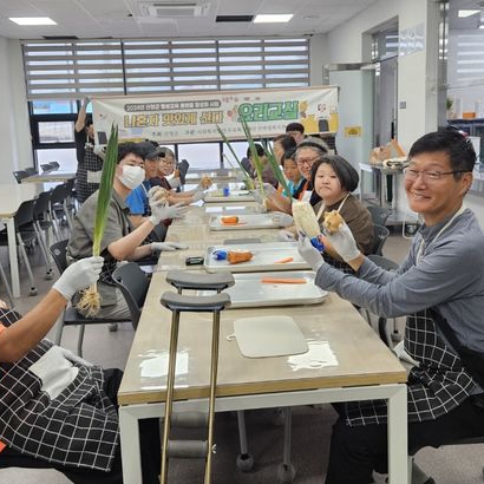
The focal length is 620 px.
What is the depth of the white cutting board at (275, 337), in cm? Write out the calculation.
Edge pixels: (235, 339), (303, 334)
True size ≈ 18.3 cm
Apparent size = √((303 - 235)² + (339 - 334)²) = 68 px
Depth = focal length × true size / apparent size = 620 × 18.3 / 68 = 166.9 cm
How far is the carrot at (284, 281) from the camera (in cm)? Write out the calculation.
Edge pixels: (261, 280), (306, 281)
True size ≈ 16.0 cm
Apparent size = √((306 - 261)² + (281 - 280)²) = 45 px
Depth = focal length × true size / apparent size = 620 × 16.0 / 45 = 220.4 cm
